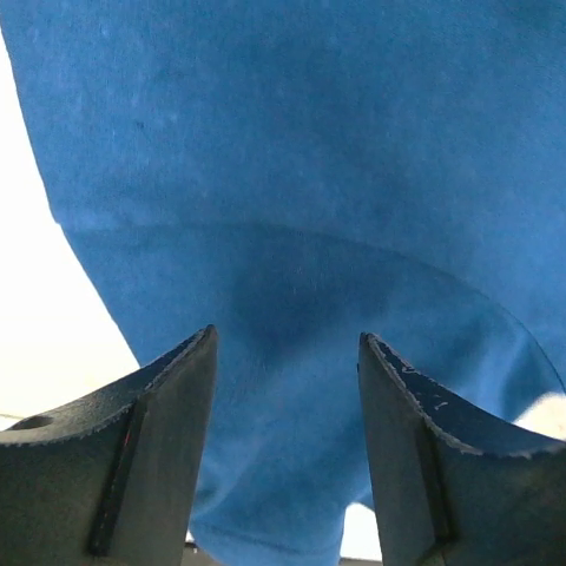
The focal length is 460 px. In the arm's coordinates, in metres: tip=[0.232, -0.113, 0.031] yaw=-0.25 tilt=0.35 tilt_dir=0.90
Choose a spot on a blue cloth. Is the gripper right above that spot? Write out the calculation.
Blue cloth: pixel (446, 177)
Going straight down, the gripper lands at: (280, 301)
Offset right in the image ≈ 0.054 m
Offset up in the image ≈ 0.046 m
Image right, in the arm's axes = (cos(yaw), sin(yaw)) = (cos(-0.25), sin(-0.25)) = (0.969, -0.247)
Image up, in the arm's axes = (-sin(yaw), cos(yaw)) = (0.247, 0.969)
Move = offset right × image right + offset up × image up = 0.054 × (0.969, -0.247) + 0.046 × (0.247, 0.969) = (0.064, 0.031) m
Goal = tip + move = (0.232, -0.113) + (0.064, 0.031) = (0.296, -0.082) m
Length of the move = √(0.064² + 0.031²) = 0.071 m
Lined up (within 0.02 m)? 0.071 ≥ 0.02, so no
